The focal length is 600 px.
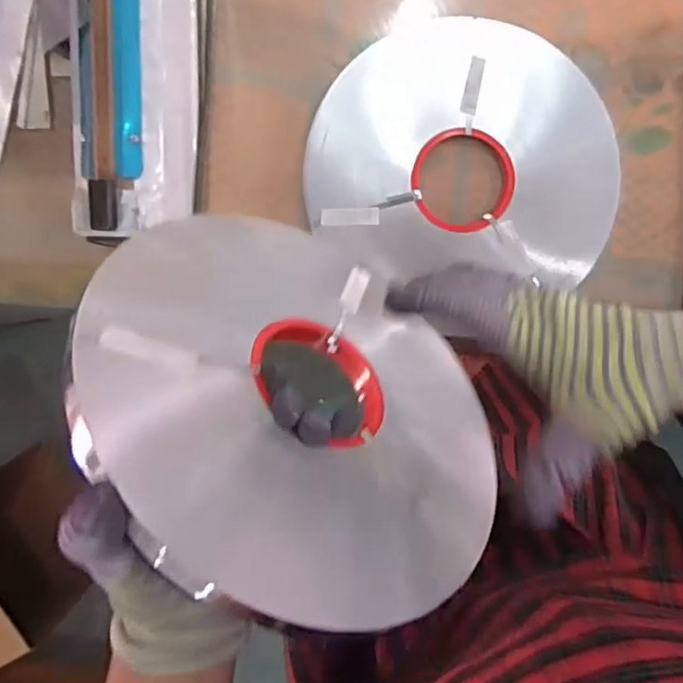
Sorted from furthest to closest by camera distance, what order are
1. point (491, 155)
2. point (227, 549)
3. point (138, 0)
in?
point (491, 155)
point (138, 0)
point (227, 549)

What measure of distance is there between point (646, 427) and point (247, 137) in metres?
0.418

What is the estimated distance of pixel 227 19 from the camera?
20.30 inches

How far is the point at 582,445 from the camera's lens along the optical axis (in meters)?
0.281

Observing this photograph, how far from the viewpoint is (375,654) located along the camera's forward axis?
0.426 meters

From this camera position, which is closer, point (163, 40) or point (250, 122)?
point (163, 40)

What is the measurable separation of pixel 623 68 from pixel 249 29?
0.336 metres

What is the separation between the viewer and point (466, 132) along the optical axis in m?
0.509

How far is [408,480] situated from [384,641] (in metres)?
0.117

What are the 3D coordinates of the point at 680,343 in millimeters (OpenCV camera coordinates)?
(163, 0, 275)

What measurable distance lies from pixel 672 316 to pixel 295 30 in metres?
0.407

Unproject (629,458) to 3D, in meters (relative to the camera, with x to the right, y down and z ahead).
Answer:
(0.251, 0.099, 0.510)

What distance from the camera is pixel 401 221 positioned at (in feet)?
1.717

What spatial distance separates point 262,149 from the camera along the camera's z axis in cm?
54.5

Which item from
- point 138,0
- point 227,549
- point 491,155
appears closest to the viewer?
point 227,549

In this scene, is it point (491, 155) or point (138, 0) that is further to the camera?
point (491, 155)

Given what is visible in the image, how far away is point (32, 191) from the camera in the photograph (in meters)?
0.566

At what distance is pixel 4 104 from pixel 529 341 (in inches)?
11.86

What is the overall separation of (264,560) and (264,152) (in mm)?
349

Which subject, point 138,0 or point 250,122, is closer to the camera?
point 138,0

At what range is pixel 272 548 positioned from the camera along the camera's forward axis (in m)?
0.364

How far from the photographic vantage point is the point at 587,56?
0.494m

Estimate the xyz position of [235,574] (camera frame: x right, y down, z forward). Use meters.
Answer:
(-0.054, 0.122, 0.351)
